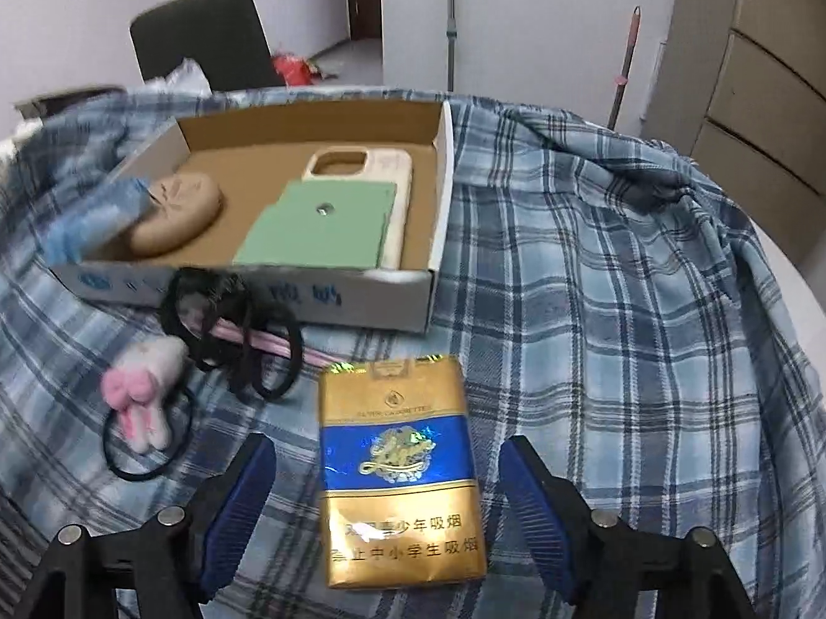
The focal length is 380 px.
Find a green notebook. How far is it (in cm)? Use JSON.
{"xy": [317, 230], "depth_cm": 18.7}
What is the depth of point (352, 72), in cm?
247.5
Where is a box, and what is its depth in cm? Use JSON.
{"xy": [441, 187], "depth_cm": 18.3}
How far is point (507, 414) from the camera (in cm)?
15.6
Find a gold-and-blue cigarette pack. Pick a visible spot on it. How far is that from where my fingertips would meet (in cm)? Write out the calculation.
Where the fingertips would meet: pixel (386, 445), depth ~ 12.9 cm
Gold-and-blue cigarette pack: pixel (404, 540), depth ~ 11.0 cm
Forward = object depth - fingertip depth = 11.0 - 12.9 = -1.9 cm
Right of the fingertips ~ 0.6 cm
Down from the fingertips ~ 2.8 cm
Distance = sqrt(forward**2 + right**2 + down**2) = sqrt((-1.9)**2 + 0.6**2 + 2.8**2) = 3.4 cm
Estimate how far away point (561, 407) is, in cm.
14.3
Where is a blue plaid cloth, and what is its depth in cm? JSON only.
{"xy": [602, 298], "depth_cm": 18.9}
